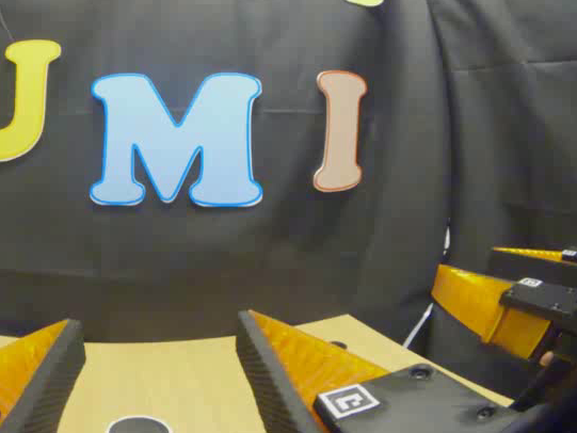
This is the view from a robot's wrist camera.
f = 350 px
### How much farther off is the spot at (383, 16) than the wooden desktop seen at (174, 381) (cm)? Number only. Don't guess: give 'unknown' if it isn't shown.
30.7

